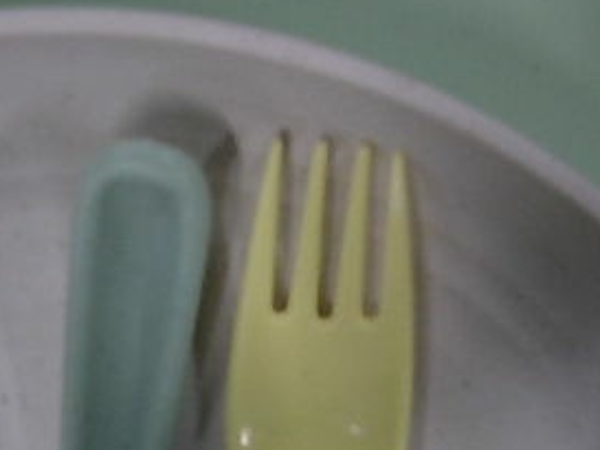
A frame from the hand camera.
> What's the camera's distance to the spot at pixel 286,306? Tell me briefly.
Roughly 135 mm from the viewpoint.
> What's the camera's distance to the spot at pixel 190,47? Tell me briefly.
Roughly 123 mm from the viewpoint.
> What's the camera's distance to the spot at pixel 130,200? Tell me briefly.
Roughly 129 mm from the viewpoint.
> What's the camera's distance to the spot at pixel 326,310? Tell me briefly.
Roughly 136 mm from the viewpoint.
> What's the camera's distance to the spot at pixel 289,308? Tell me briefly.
Roughly 134 mm from the viewpoint.
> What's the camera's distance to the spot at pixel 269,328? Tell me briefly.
Roughly 134 mm from the viewpoint.
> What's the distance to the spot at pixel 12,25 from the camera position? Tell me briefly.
Roughly 116 mm.
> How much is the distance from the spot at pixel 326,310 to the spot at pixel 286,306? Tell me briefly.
About 5 mm, straight-line.
